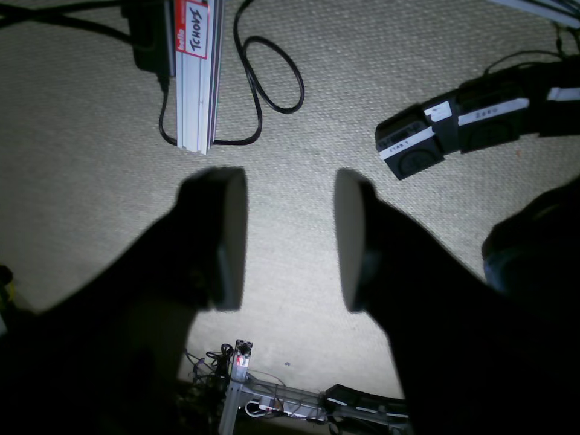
Identify whichever of the surface at (116, 240) and the surface at (237, 55) lies farther from the camera.
Farther: the surface at (116, 240)
Between the surface at (451, 236) and the surface at (249, 112), which is further from where the shot was taken?
The surface at (451, 236) sits farther back.
I need to know which of the surface at (22, 84) and the surface at (67, 174) is farther from the camera.
The surface at (67, 174), it's more distant.
